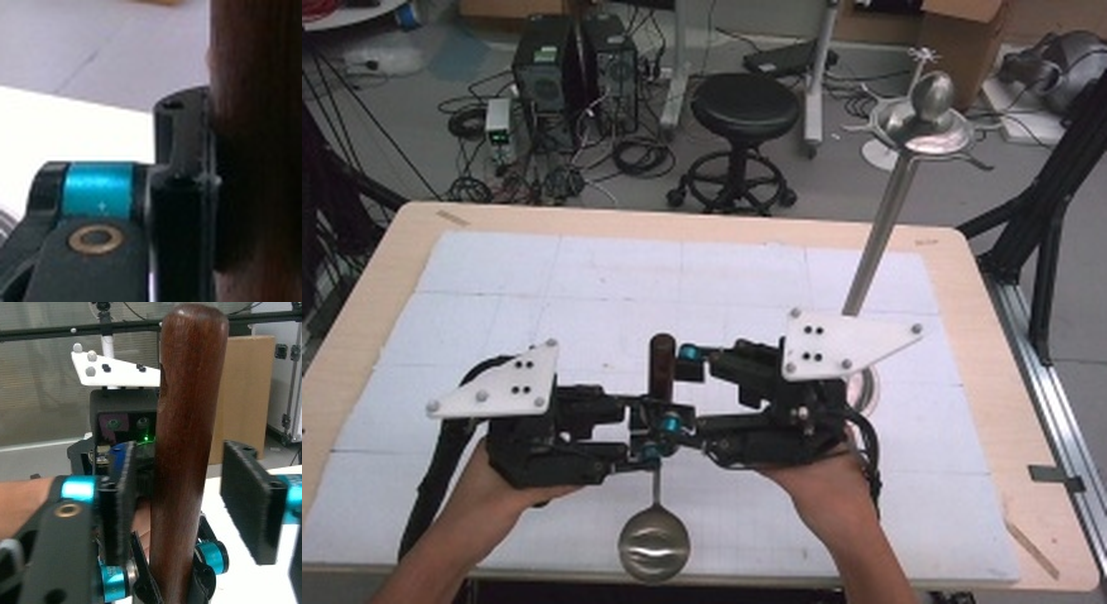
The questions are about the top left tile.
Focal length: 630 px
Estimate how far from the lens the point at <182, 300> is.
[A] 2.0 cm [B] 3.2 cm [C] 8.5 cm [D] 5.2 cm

C

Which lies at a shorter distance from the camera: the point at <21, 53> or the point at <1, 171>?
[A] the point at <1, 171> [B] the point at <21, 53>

A

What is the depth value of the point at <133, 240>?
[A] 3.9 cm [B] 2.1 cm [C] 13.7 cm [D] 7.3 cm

D

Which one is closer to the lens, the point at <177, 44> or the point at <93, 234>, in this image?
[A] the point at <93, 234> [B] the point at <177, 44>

A

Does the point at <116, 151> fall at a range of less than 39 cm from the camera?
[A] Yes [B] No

B

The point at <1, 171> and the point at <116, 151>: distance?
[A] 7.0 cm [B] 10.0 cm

B

